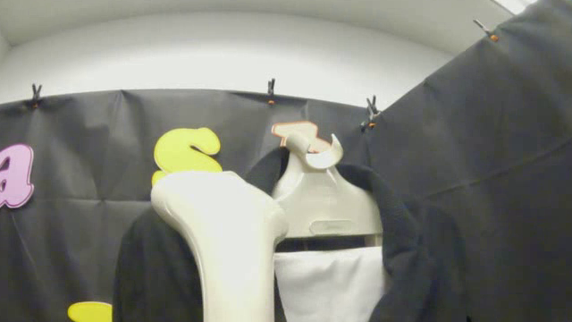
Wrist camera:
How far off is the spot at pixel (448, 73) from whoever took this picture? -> Close to 64 centimetres.
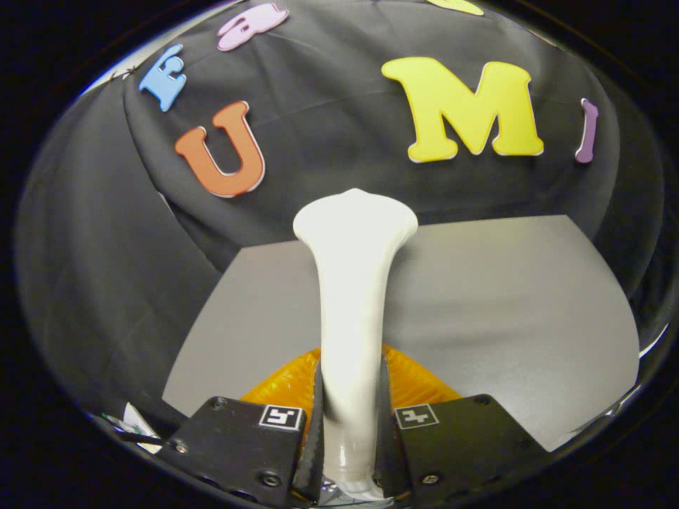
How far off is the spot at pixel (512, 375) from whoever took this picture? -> Close to 11 centimetres.
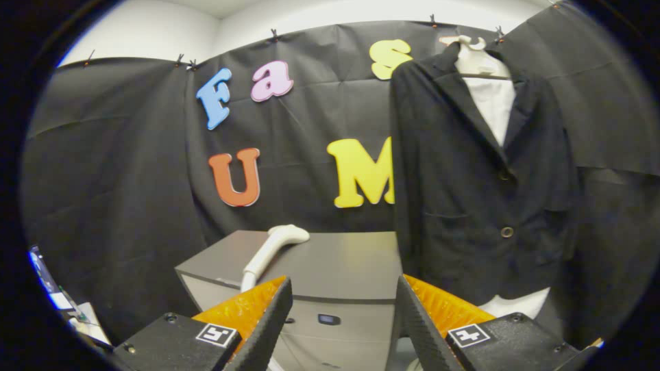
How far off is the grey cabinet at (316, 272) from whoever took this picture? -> Close to 40 centimetres.
